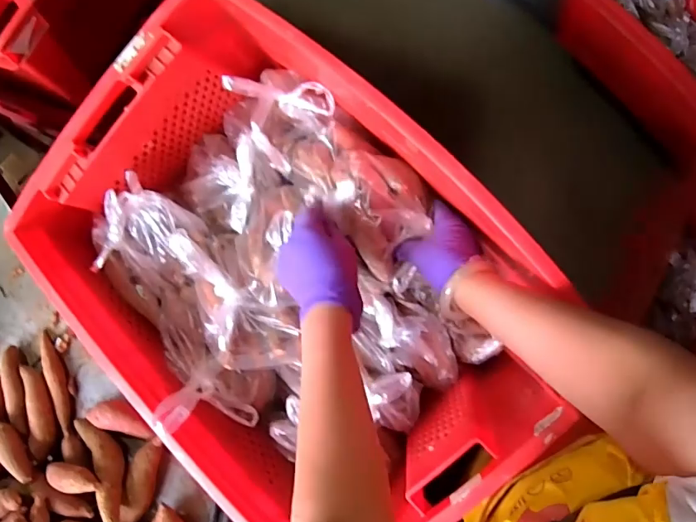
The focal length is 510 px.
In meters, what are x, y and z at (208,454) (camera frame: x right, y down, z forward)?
(-0.155, 0.220, 0.534)

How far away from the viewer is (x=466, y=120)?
1.63 meters

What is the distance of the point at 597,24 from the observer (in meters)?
1.21

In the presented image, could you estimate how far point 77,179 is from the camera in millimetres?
569

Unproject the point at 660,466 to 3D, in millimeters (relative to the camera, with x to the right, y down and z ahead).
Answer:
(199, 119, 253)

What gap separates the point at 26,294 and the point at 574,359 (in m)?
0.67

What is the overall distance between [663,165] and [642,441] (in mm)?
1409

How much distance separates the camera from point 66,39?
0.96 m

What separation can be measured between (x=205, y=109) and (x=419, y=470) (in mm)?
551

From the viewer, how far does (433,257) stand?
539 millimetres

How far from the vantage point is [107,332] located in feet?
1.86

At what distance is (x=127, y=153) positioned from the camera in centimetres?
61.2

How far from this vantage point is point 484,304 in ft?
1.60

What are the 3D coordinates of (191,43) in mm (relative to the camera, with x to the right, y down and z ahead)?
(-181, -269, 559)

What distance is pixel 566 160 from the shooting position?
1.45 m
